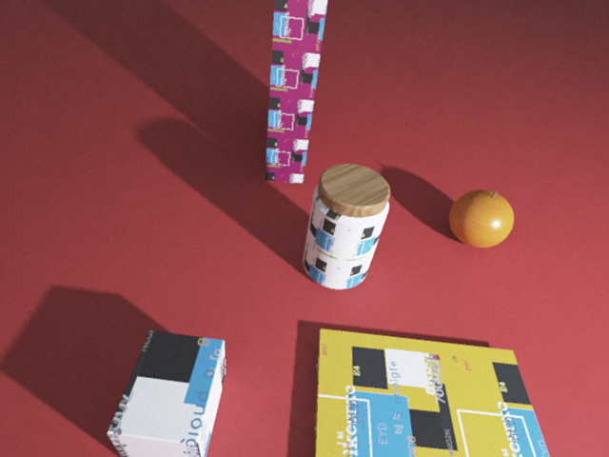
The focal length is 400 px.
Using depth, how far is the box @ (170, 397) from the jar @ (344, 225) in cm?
20.6
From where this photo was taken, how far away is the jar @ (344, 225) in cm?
38.2
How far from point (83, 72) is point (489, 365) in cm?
82.3
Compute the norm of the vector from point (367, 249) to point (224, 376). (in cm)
18.5
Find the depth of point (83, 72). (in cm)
75.8
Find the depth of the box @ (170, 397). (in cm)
29.1
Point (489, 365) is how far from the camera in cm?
39.3
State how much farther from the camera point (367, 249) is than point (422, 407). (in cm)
5.9
